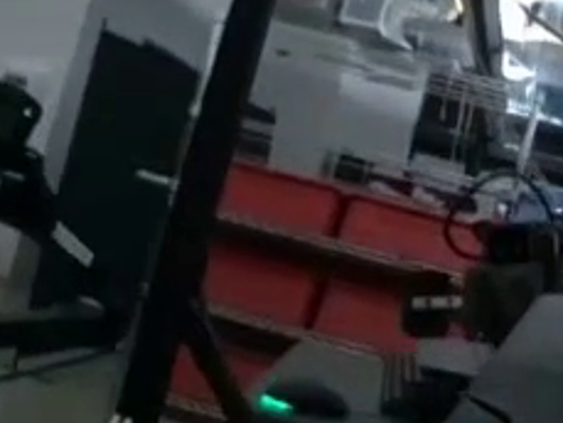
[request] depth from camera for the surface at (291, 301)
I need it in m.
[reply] 3.103
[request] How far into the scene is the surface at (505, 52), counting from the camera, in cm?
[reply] 465.6
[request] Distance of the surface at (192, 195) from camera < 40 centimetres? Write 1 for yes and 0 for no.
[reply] 0
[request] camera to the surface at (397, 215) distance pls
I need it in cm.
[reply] 312.9
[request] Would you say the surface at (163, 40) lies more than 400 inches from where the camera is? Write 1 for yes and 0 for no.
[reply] 0
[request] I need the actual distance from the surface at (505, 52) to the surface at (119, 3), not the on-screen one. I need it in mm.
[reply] 2154
